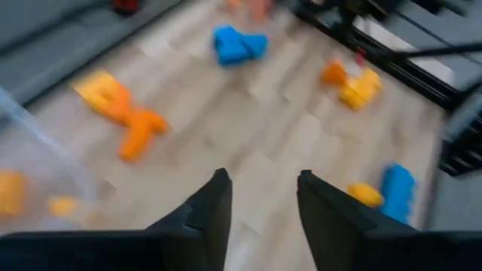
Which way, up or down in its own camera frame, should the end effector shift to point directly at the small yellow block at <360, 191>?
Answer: Down
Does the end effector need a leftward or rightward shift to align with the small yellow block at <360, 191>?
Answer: Right
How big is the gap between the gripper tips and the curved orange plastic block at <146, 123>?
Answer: Approx. 36.8 centimetres
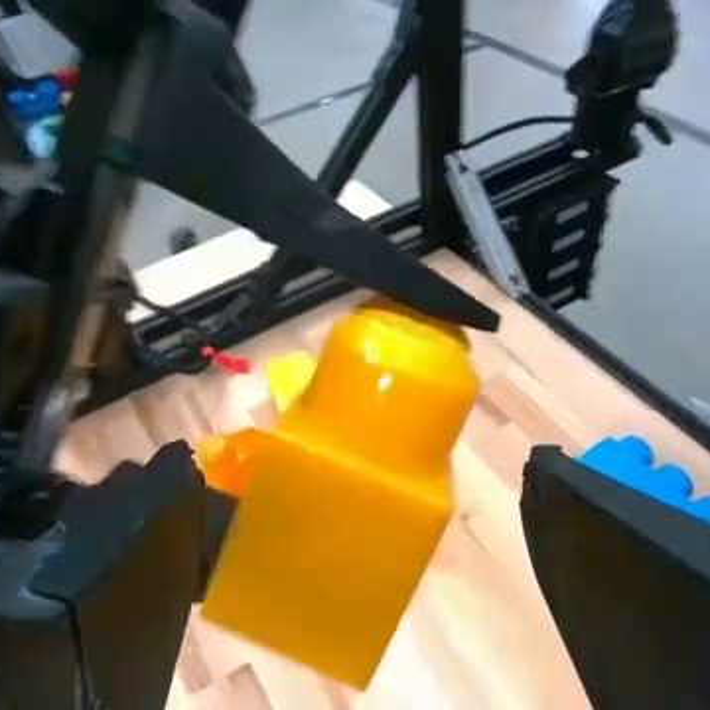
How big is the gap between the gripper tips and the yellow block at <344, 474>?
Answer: Approx. 0.9 centimetres
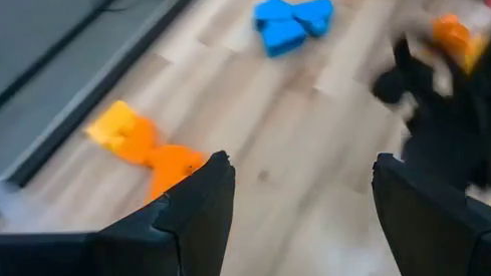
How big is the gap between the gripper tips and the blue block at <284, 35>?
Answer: Approx. 42.1 centimetres
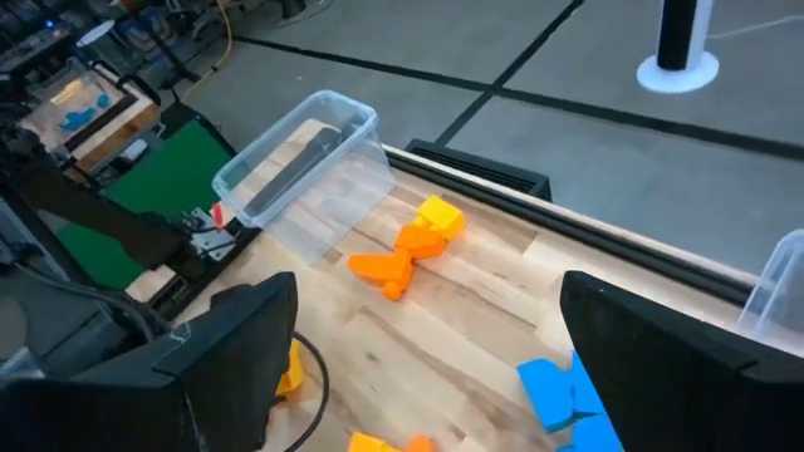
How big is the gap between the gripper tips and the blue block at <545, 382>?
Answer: Approx. 36.4 centimetres
